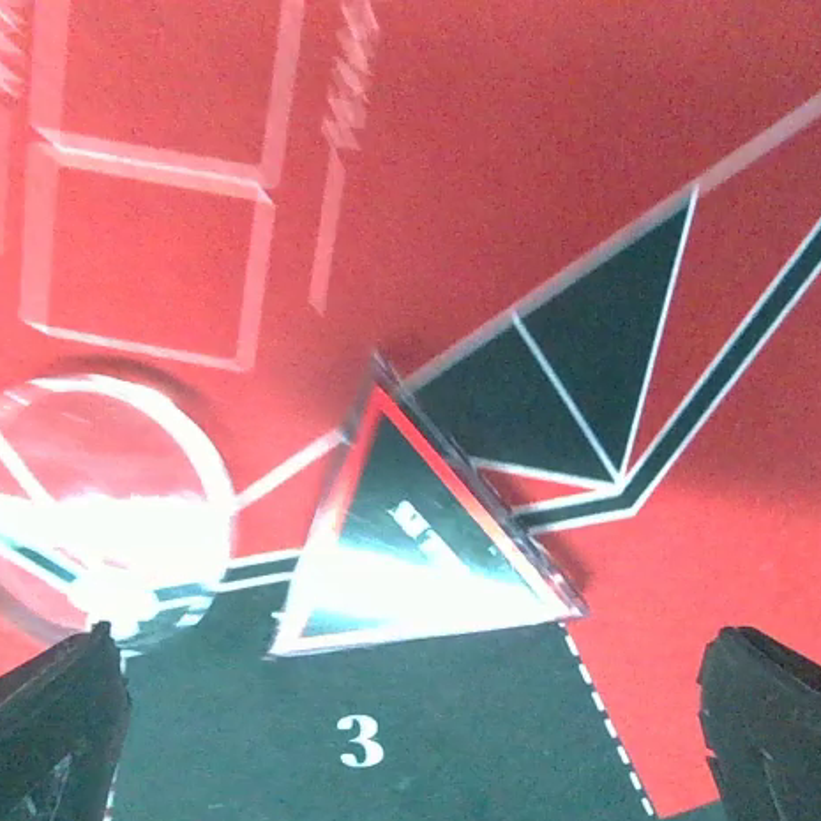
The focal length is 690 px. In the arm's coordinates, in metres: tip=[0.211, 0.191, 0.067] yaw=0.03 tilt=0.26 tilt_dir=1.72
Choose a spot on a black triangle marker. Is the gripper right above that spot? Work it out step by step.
Black triangle marker: pixel (417, 555)
Going straight down, the gripper lands at: (417, 549)
Error right in the picture ~ 0.000 m
Error up in the picture ~ -0.001 m
Picture right, in the arm's axes = (cos(yaw), sin(yaw)) = (cos(0.03), sin(0.03)) = (1.000, 0.030)
Picture up, in the arm's axes = (-sin(yaw), cos(yaw)) = (-0.030, 1.000)
Move = error right * picture right + error up * picture up = 0.000 * (1.000, 0.030) + (-0.001) * (-0.030, 1.000) = (0.000, -0.001) m
Goal = tip + move = (0.211, 0.191) + (0.000, -0.001) = (0.211, 0.190) m
Distance to move = sqrt(0.000**2 + (-0.001)**2) = 0.001 m
Lined up (within 0.02 m)? 0.001 < 0.02, so yes
